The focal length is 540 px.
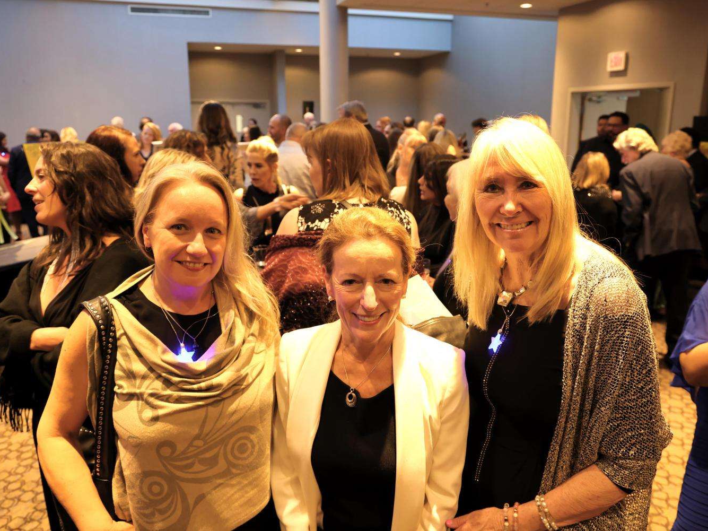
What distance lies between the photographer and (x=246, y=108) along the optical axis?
17.1m

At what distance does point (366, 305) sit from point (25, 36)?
14.7m

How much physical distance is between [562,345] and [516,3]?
871 cm

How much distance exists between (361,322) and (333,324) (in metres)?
0.16

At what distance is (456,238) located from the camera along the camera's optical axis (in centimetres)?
164

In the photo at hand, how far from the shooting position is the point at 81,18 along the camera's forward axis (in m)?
13.1

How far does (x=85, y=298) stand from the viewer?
1.82m

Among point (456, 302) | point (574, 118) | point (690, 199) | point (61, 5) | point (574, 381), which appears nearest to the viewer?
point (574, 381)

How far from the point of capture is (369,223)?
57.3 inches

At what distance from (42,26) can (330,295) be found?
1453 cm

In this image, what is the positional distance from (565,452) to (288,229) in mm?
1393

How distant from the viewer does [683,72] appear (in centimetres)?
684

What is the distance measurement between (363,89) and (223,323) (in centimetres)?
1803

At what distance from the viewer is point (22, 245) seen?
4.89m

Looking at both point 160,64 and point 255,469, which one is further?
point 160,64

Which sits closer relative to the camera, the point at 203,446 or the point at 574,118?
the point at 203,446

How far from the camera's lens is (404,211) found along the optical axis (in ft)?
8.01

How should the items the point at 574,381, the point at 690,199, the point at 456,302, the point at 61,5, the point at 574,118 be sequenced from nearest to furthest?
the point at 574,381 → the point at 456,302 → the point at 690,199 → the point at 574,118 → the point at 61,5

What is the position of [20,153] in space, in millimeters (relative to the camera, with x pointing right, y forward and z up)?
(-4793, 7759, 1616)

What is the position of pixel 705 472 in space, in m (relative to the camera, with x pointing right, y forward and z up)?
(1.21, 1.84, -0.72)

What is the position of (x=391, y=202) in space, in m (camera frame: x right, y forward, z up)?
(0.17, 2.46, 0.29)

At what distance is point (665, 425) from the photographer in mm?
1329
